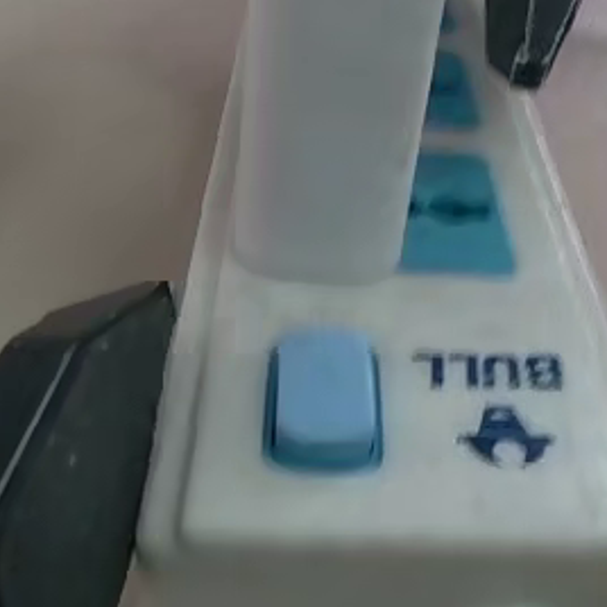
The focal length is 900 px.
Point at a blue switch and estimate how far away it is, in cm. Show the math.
Pixel: (325, 402)
Edge pixels: (266, 399), (377, 399)
Size in pixels = 377 − 266 = 111 px
Real size ≈ 1.2 cm
Distance from the camera = focal length × real size ÷ size in pixels = 900 × 1.2 ÷ 111 = 9.7 cm
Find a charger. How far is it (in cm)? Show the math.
Pixel: (338, 66)
Edge pixels: (241, 57), (428, 77)
Size in pixels = √((428 − 241)² + (77 − 57)²) = 188 px
Real size ≈ 2.1 cm
Distance from the camera = focal length × real size ÷ size in pixels = 900 × 2.1 ÷ 188 = 10.1 cm
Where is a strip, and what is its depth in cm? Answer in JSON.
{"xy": [528, 383], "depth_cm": 10.5}
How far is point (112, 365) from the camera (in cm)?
9.0
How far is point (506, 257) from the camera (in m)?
0.12
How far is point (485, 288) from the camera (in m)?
0.12
